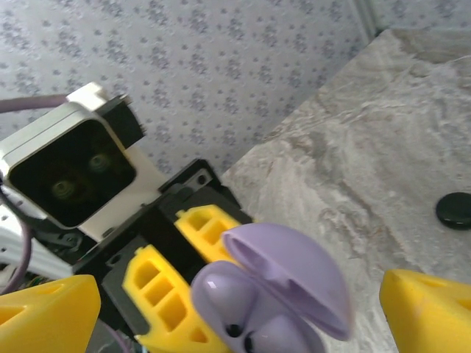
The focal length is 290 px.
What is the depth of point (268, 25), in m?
0.667
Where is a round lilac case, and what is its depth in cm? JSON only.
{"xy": [254, 304], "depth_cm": 8.7}
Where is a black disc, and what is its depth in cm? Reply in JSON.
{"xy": [453, 206], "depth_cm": 34.4}
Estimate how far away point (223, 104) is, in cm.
71.9
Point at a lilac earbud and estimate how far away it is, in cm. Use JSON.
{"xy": [232, 296], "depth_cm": 8.5}
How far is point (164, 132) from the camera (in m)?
0.700
